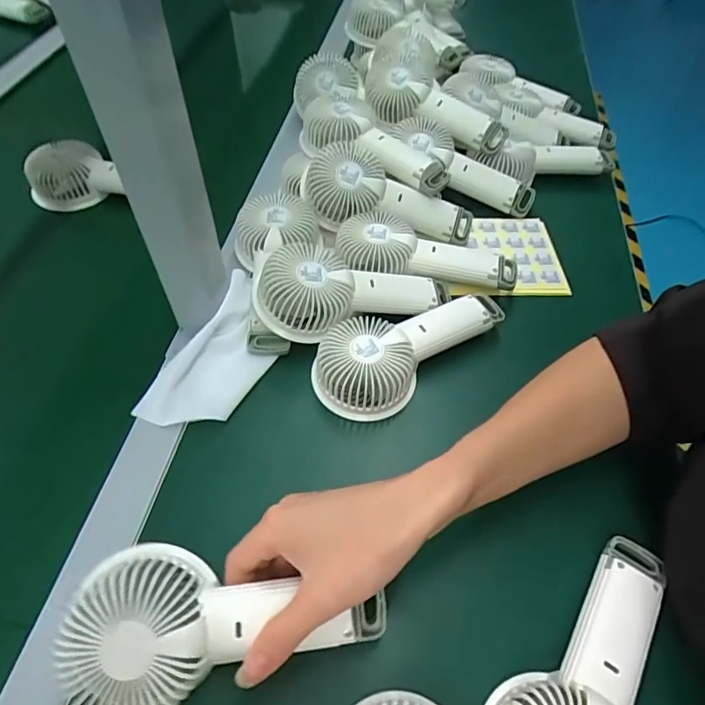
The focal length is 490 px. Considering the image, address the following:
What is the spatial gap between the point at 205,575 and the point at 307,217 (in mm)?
352

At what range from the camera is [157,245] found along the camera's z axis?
37.2 centimetres

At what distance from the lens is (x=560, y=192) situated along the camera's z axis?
56.8cm

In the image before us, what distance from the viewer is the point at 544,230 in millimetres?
542

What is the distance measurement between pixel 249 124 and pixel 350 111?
0.96m

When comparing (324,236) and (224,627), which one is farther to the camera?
(324,236)

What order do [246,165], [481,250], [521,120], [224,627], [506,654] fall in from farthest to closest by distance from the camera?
[246,165] > [521,120] > [481,250] > [506,654] > [224,627]

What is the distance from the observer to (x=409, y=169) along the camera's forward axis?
0.51m

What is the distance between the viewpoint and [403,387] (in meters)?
0.40

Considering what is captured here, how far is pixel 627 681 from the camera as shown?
0.28m

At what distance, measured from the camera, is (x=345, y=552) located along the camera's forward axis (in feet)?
0.88

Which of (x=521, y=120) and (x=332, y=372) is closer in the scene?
(x=332, y=372)

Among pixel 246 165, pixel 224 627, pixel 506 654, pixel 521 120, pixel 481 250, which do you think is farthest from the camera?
pixel 246 165

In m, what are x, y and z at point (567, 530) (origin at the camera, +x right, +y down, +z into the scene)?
(0.161, 0.133, 0.364)

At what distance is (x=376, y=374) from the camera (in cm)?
39.7

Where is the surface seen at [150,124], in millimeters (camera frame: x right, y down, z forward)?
(-122, -137, 294)

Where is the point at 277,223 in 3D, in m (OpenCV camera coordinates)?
(-0.074, -0.127, 0.478)

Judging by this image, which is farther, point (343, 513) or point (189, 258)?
point (189, 258)

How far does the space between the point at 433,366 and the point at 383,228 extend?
0.486 feet

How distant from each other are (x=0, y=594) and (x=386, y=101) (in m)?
0.72

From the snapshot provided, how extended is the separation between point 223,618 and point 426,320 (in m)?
0.28

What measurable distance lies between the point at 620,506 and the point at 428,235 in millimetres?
311

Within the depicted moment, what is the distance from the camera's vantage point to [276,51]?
1181 mm
